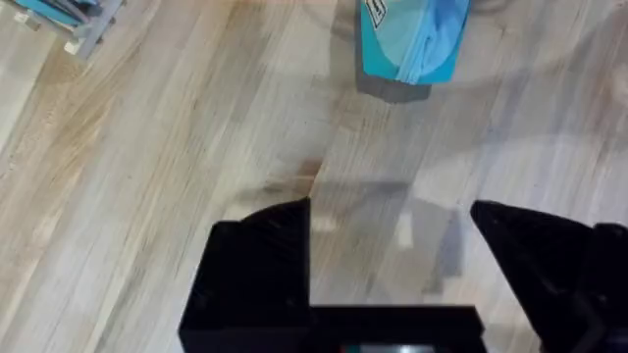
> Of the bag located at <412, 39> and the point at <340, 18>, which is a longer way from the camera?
The point at <340, 18>, I'd say.
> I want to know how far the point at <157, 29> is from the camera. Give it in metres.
That's 0.385 metres.
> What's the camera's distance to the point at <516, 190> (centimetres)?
35.1 centimetres or so.
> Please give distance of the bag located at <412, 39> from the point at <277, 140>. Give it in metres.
Close to 0.162 metres.
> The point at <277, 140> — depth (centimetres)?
It's 36.6 centimetres away.
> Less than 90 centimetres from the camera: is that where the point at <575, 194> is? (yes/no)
Yes
